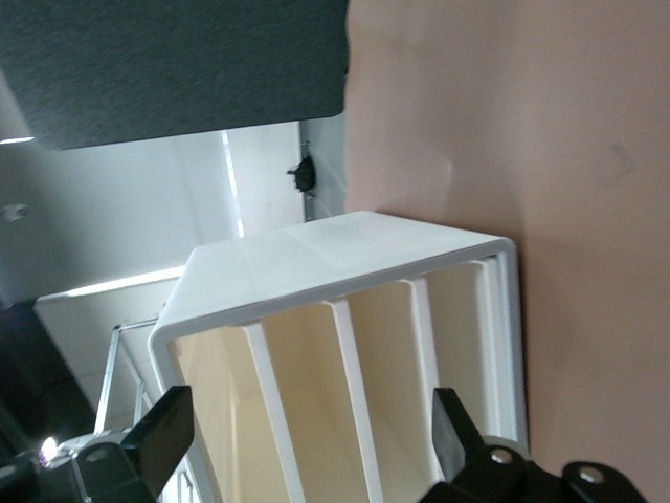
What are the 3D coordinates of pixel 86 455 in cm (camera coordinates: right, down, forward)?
(-6.4, 5.1, 10.2)

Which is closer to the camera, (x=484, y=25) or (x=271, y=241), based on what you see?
(x=484, y=25)

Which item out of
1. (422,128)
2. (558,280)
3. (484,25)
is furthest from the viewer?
(422,128)

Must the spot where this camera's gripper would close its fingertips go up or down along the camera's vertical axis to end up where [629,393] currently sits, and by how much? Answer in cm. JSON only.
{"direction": "down", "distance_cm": 3.0}

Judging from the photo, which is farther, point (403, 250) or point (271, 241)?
point (271, 241)

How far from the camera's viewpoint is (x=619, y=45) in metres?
0.23

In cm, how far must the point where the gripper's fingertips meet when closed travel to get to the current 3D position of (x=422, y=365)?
20.9

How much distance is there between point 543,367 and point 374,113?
40.8 centimetres

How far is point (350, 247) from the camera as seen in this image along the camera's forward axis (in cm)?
40.2

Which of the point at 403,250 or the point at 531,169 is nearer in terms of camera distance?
the point at 531,169

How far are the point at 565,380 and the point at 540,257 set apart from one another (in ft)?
0.33

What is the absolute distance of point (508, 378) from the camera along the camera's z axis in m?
0.37

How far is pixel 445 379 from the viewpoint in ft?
1.30

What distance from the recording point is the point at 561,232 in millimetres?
298

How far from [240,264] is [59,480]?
323 millimetres

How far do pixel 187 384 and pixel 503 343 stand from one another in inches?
10.49

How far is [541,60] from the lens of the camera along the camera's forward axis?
0.28 meters

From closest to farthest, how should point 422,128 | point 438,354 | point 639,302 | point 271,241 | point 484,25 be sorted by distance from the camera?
point 639,302, point 484,25, point 438,354, point 422,128, point 271,241

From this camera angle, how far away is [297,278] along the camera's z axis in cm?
32.6

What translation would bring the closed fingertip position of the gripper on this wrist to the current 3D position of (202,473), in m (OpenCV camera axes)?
(-0.090, 0.098, 0.133)

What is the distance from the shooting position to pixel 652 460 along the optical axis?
26.2cm

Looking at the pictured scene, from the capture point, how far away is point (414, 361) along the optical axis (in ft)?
1.22

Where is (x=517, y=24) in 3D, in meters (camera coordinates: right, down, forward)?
(0.134, -0.173, 0.300)

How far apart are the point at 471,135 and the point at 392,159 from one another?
188mm

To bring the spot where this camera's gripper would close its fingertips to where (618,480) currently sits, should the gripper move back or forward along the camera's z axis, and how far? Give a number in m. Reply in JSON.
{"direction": "back", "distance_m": 0.070}

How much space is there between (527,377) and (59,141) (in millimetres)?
2872

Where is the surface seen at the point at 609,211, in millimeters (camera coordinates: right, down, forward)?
(173, -29, 256)
